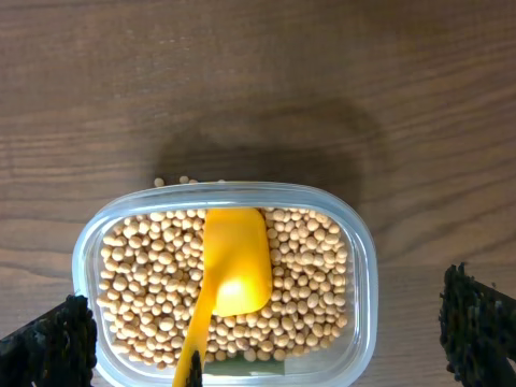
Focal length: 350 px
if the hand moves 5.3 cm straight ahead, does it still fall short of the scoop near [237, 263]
Yes.

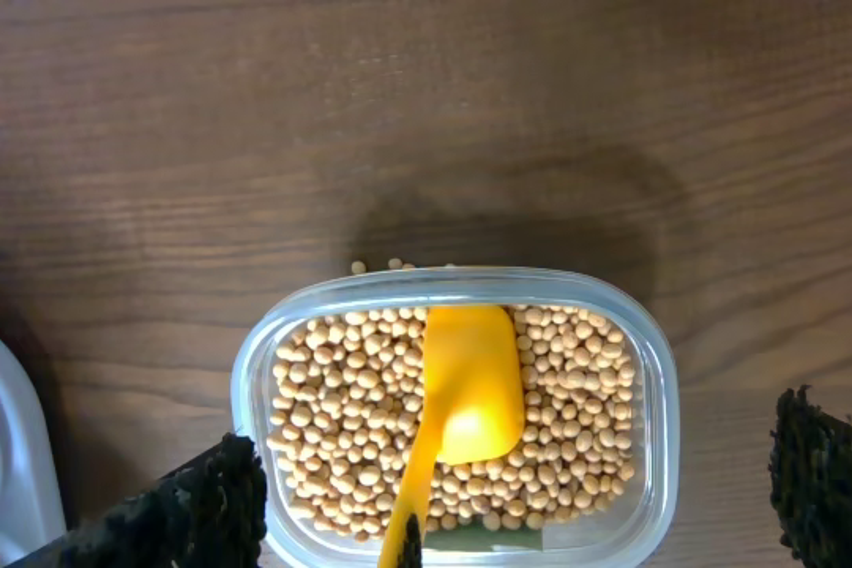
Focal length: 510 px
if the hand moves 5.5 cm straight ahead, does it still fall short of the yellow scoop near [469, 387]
Yes.

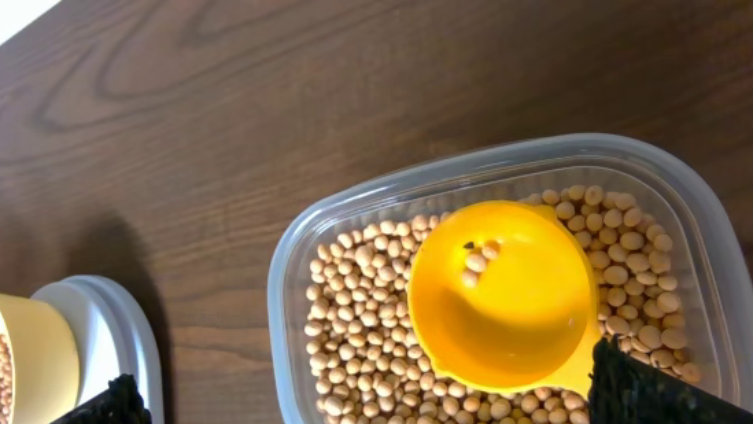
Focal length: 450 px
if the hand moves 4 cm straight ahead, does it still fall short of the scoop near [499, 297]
Yes.

